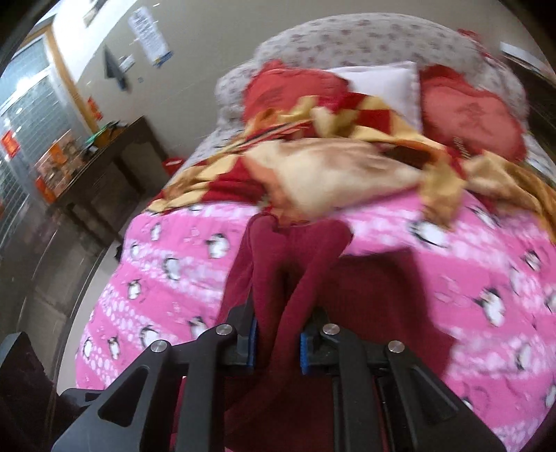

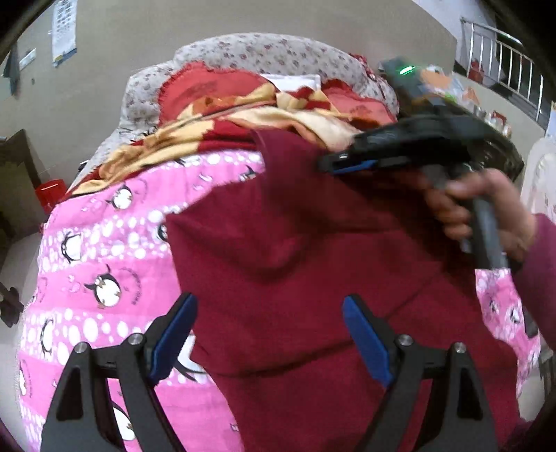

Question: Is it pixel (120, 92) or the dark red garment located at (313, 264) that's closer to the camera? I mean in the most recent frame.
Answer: The dark red garment located at (313, 264)

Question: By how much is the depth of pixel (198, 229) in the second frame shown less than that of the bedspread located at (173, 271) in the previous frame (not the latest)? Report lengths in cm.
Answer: 13.6 centimetres

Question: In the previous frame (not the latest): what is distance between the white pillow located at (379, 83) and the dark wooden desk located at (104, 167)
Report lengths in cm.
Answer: 164.8 centimetres

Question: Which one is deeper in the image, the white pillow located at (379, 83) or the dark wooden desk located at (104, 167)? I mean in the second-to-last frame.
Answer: The dark wooden desk

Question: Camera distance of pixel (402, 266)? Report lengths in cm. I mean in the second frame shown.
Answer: 21.9 centimetres

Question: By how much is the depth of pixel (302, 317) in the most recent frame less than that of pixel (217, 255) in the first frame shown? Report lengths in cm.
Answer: 12.2 centimetres

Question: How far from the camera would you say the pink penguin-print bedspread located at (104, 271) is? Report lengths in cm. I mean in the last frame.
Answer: 19.1 centimetres

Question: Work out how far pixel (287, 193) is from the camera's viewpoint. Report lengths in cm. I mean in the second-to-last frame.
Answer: 27.1 centimetres

